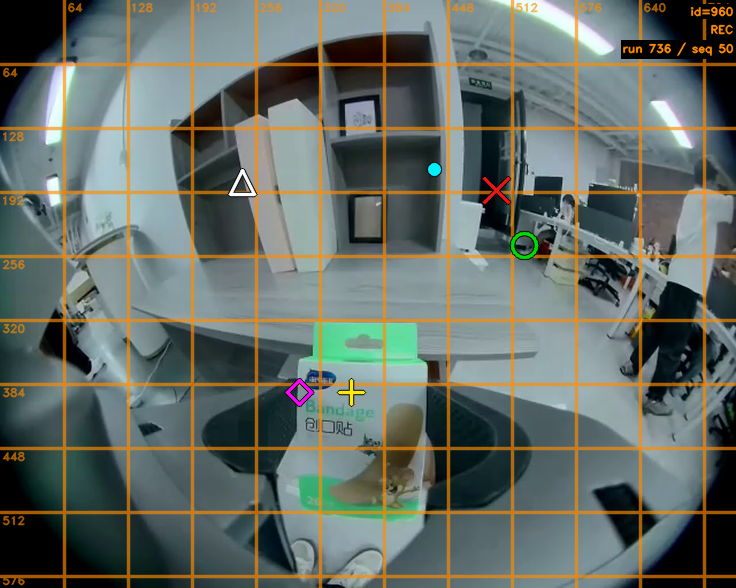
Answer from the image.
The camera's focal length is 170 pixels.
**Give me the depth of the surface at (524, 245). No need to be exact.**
About 91 in.

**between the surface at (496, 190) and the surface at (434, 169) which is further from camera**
The surface at (496, 190).

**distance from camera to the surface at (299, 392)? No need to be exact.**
About 3 in.

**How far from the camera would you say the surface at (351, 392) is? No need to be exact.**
About 3 in.

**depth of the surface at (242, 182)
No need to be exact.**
About 19 in.

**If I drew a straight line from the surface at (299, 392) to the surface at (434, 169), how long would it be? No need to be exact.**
About 20 in.

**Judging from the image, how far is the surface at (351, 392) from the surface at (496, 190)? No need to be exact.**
About 143 in.

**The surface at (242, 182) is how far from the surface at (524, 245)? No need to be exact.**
About 145 in.

